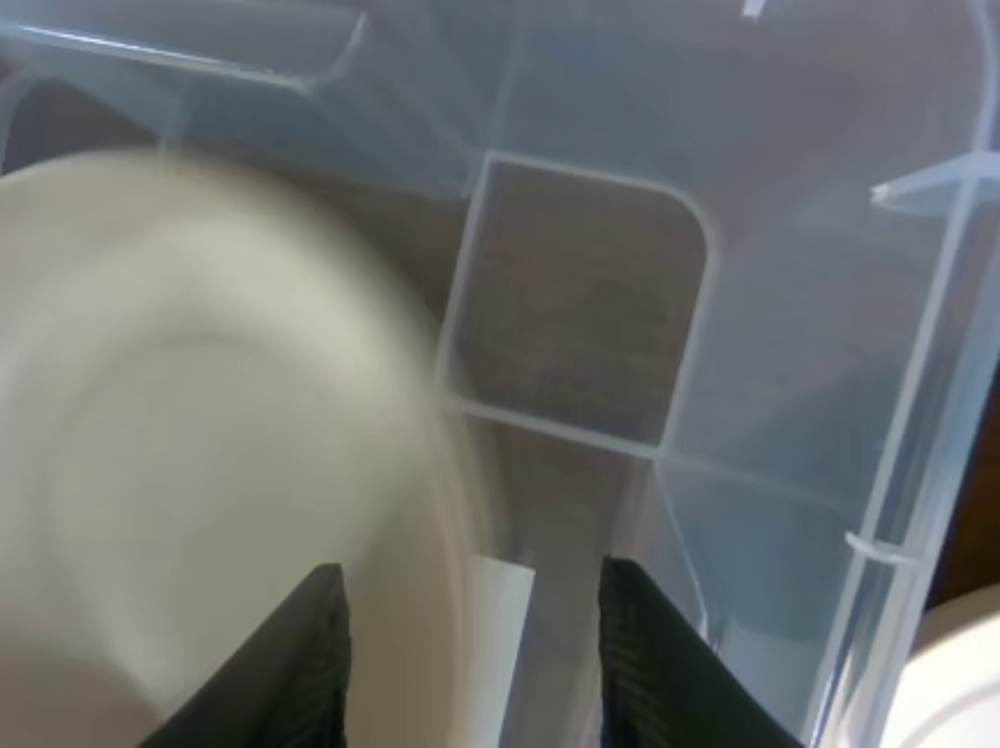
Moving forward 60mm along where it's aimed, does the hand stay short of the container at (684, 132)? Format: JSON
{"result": true}
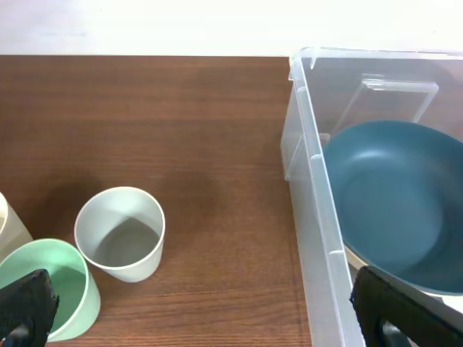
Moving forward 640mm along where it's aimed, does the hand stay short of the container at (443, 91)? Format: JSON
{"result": false}
